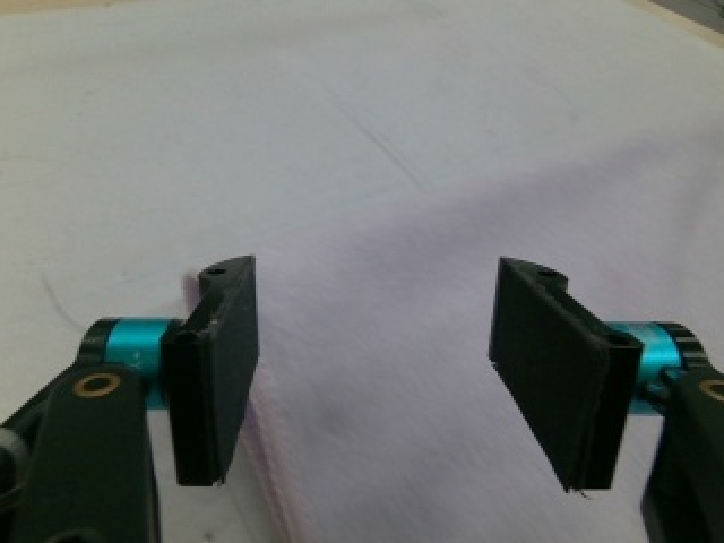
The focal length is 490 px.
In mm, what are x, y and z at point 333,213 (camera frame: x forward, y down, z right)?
(192, -22, -11)

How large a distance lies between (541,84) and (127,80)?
0.754 feet

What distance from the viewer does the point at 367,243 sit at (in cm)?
18.4

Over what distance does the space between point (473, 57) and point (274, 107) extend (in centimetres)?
14.1

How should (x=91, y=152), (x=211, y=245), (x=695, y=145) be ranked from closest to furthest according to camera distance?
(x=211, y=245)
(x=91, y=152)
(x=695, y=145)

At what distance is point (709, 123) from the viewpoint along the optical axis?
0.299m

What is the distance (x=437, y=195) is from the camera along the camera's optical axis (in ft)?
0.689

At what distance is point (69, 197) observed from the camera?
17.2cm

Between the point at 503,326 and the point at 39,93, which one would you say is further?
the point at 39,93

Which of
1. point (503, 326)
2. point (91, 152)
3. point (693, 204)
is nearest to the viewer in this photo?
point (503, 326)

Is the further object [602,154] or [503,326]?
[602,154]

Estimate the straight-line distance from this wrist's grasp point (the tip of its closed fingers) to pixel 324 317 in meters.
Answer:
0.048

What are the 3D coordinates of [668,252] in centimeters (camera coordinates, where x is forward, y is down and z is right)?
(21.3, -0.8, 12.8)

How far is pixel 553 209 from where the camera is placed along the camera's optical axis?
0.716 feet

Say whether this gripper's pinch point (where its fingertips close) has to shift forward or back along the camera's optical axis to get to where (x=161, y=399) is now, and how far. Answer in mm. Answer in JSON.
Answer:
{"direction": "back", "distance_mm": 40}

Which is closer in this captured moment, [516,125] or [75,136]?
[75,136]

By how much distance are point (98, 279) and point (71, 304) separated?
12mm

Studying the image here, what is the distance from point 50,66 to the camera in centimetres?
22.5

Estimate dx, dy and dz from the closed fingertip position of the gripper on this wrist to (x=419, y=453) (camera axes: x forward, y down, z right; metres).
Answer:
(0.021, 0.042, 0.014)

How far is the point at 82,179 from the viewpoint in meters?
0.179

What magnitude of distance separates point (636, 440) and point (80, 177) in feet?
0.688

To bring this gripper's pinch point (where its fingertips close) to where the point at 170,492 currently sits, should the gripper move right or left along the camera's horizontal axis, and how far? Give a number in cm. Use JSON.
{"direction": "left", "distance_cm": 4.8}

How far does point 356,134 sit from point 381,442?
0.479 ft

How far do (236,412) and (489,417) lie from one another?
9.0cm

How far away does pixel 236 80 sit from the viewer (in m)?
0.244

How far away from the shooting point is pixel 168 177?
188 millimetres

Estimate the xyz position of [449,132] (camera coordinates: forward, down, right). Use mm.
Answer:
(244, -68, 42)
